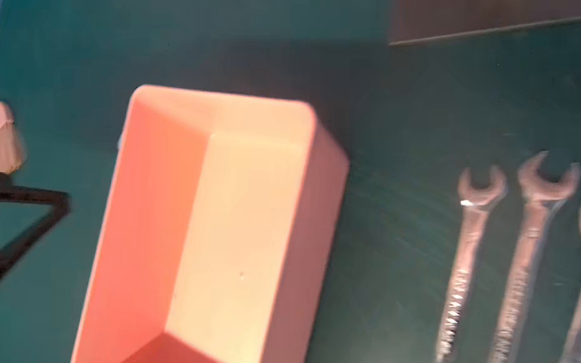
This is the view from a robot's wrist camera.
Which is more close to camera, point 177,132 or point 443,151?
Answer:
point 443,151
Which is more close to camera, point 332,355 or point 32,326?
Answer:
point 332,355
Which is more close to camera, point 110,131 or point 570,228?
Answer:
point 570,228
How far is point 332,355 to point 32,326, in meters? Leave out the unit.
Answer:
0.365
